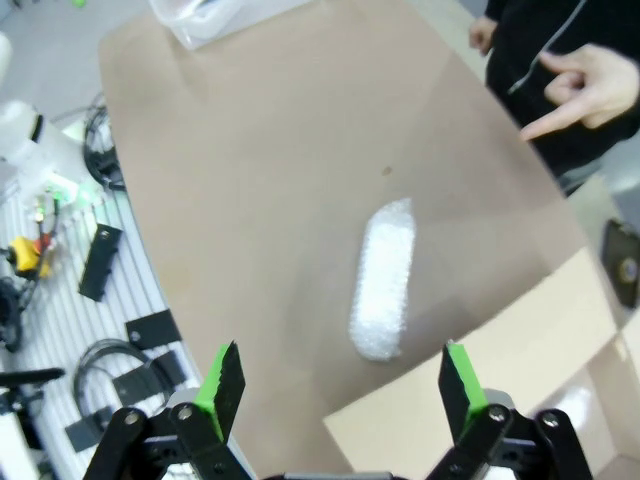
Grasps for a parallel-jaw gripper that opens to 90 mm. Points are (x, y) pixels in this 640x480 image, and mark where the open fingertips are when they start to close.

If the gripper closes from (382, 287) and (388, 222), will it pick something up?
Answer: No

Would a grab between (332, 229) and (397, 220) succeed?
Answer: No

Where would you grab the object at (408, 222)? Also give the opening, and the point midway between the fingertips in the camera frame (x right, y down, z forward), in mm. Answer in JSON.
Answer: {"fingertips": [[349, 272], [411, 281]], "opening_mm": 73, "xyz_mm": [70, 34, 412]}

